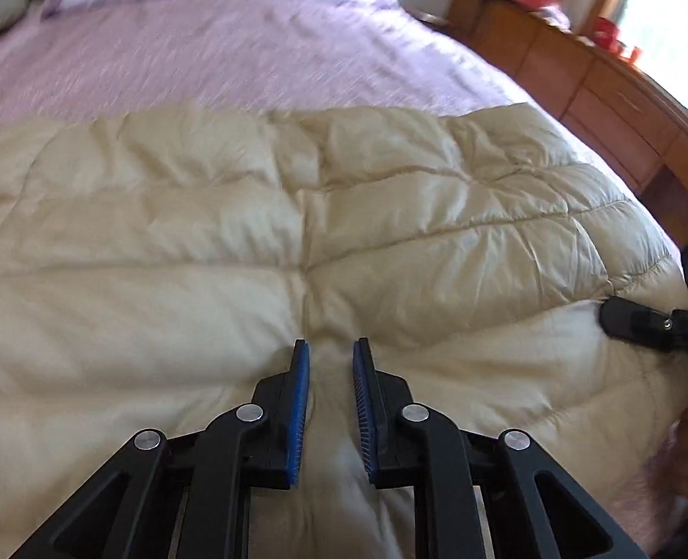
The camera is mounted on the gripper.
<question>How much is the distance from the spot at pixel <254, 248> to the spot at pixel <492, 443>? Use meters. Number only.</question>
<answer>0.105</answer>
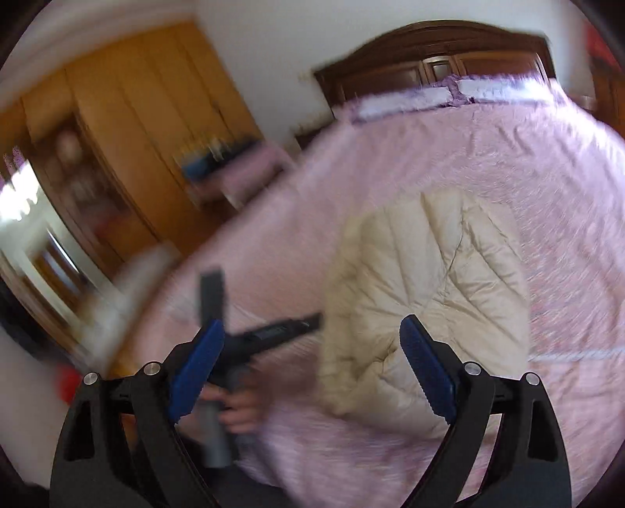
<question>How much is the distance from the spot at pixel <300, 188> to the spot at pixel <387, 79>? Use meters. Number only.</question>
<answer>1.379</answer>
